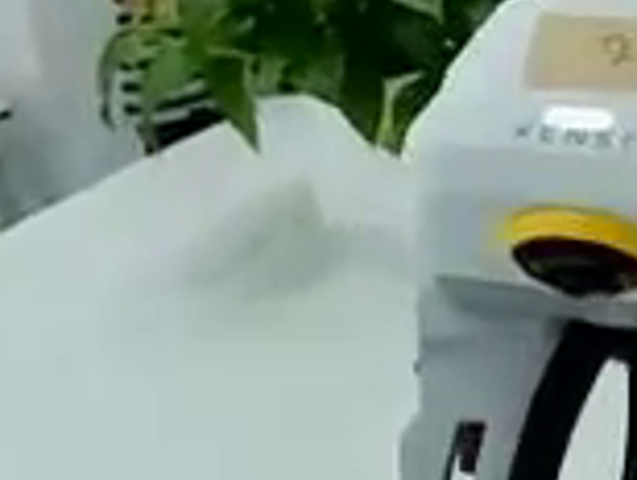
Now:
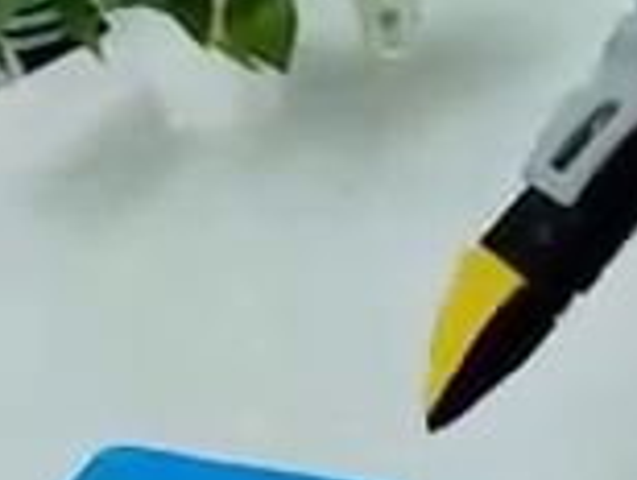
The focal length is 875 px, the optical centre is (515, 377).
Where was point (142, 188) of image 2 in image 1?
[298, 286]
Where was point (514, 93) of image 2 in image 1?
out of view
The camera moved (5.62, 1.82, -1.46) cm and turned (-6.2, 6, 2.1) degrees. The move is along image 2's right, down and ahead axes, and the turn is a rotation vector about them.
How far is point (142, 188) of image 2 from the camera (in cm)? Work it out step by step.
Same point in image 1: (298, 286)
Lens distortion: too large to triangulate
Depth by eye ≈ 62.5 cm
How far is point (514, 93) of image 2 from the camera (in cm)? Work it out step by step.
Same point in image 1: out of view, so can't triangulate
Depth by eye ≈ 69.7 cm
